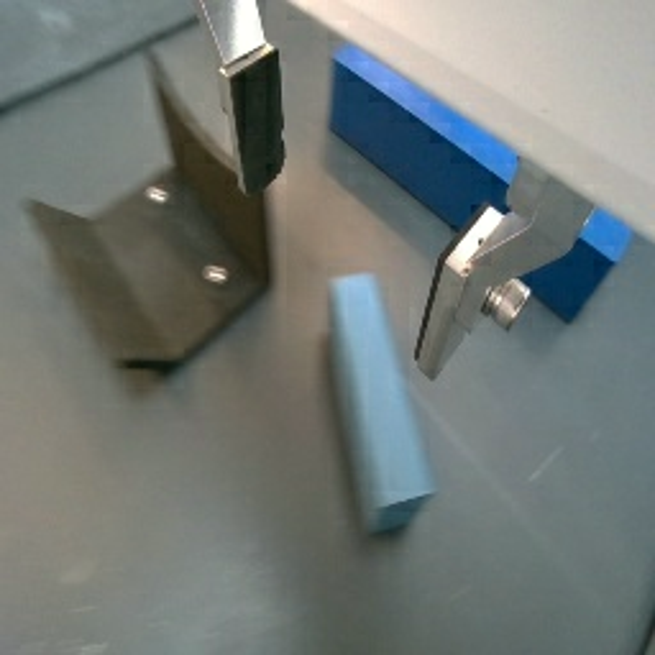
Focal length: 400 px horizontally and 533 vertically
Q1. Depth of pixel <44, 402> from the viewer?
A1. 0.234 m or so.

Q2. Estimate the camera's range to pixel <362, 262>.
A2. Somewhere near 0.291 m.

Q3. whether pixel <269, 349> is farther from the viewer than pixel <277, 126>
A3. Yep.

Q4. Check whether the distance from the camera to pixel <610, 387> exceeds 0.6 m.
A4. Nope.

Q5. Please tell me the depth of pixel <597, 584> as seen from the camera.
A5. 0.206 m or so.

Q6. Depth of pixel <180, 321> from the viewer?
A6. I'd say 0.254 m.

